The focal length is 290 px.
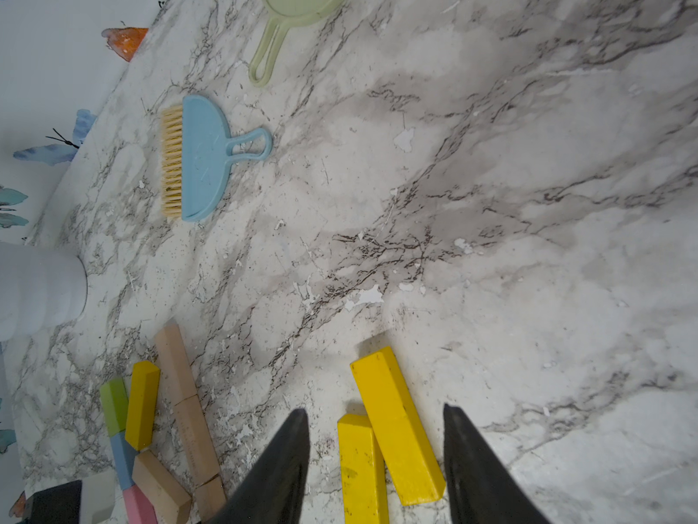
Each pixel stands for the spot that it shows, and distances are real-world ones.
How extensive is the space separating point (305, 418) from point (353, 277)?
0.140 metres

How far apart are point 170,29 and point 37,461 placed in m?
0.686

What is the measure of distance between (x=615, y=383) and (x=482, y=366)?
6.6 cm

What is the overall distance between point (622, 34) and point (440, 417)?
22.9 cm

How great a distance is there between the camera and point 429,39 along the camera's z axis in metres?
0.195

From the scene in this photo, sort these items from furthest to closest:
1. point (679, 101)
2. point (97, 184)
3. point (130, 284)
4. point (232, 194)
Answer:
point (97, 184) → point (130, 284) → point (232, 194) → point (679, 101)

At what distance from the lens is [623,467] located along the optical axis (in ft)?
0.473

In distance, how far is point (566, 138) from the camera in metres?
0.156

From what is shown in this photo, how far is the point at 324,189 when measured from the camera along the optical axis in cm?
24.0

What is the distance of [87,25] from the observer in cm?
37.6

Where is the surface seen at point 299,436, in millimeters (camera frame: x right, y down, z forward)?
(-14, 46, 84)

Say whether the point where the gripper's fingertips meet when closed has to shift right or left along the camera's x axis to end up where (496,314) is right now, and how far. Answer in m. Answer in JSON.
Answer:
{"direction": "right", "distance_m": 0.084}

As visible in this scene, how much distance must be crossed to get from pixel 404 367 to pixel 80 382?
1.686ft

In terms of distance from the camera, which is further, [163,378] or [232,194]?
[163,378]

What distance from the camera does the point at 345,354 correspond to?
231 mm

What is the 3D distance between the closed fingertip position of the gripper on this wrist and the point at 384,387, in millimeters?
109

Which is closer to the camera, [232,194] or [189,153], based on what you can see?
[232,194]

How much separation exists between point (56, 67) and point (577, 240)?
23.67 inches

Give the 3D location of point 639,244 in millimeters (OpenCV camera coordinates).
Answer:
(150, -8, 140)

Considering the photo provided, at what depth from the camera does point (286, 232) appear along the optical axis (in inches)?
10.27

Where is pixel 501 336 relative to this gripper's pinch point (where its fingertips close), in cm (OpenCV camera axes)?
(8.7, -0.8, 7.9)

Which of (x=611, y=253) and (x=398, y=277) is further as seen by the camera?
(x=398, y=277)

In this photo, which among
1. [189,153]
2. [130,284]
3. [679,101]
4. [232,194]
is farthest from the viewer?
[130,284]

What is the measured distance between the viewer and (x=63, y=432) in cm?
49.4

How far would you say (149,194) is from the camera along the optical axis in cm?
37.0

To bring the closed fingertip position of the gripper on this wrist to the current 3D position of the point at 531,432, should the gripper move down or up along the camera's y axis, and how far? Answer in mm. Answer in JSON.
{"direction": "down", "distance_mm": 44}

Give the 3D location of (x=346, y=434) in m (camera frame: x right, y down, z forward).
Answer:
(-0.001, 0.117, 0.214)
